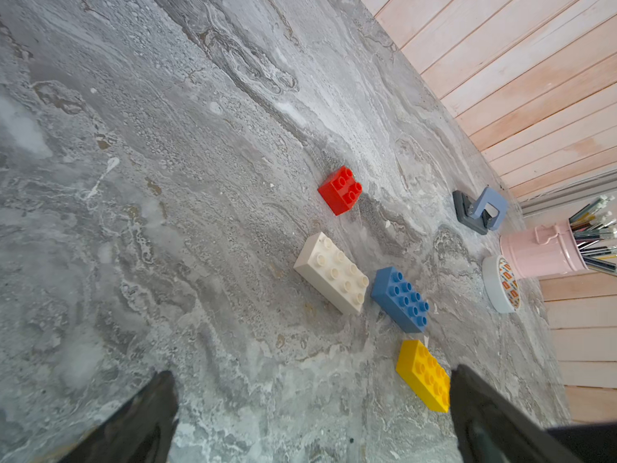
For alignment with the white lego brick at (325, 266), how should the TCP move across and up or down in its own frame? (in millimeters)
right: 9mm, then down: 40mm
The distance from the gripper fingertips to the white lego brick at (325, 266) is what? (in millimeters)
124mm
